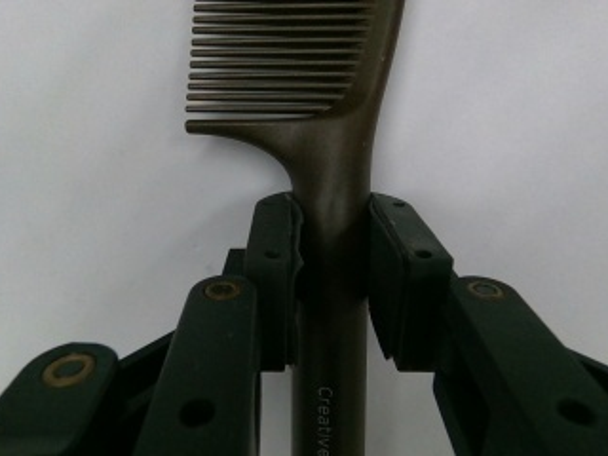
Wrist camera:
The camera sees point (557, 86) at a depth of 0.10 m.
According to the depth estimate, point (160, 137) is 0.11 m from the camera.
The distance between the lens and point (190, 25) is 0.11 m.
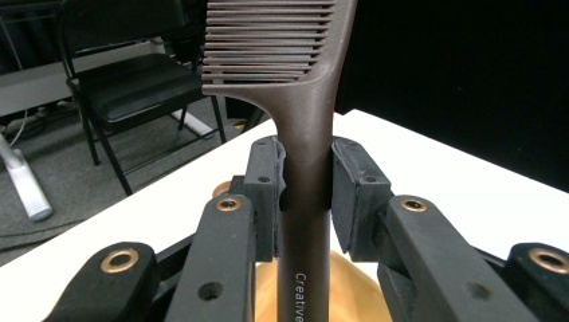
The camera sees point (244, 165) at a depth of 0.39 m.
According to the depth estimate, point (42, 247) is 0.29 m from the camera.
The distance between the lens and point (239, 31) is 0.10 m.
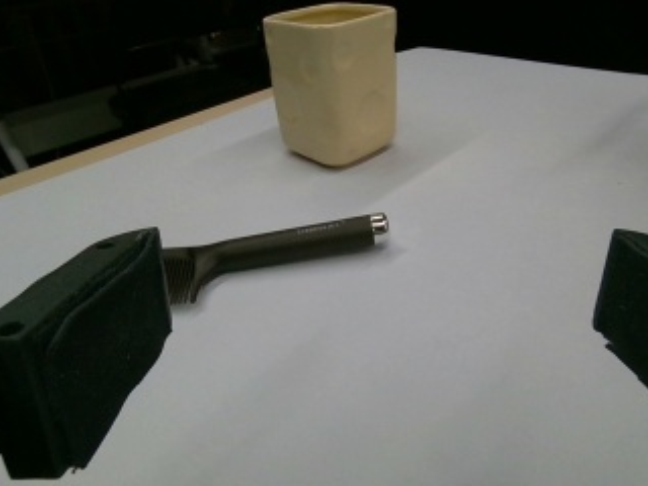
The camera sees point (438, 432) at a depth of 0.17 m.
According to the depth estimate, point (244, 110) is 0.50 m from the camera.
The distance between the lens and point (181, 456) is 0.17 m.
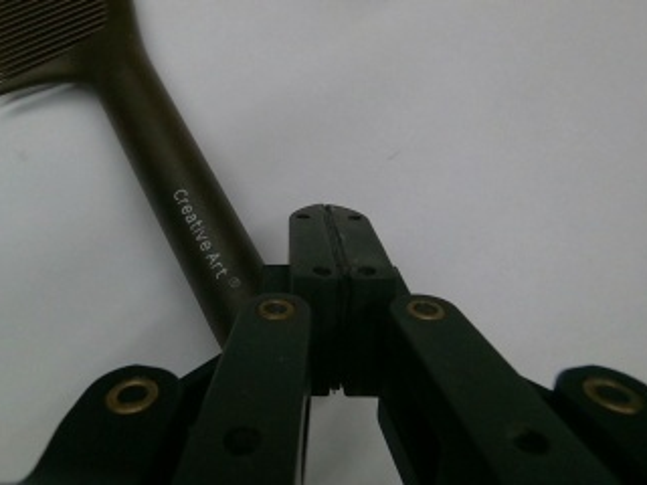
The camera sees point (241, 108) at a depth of 0.14 m.
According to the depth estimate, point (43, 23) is 0.13 m from the camera.
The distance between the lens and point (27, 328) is 0.11 m.
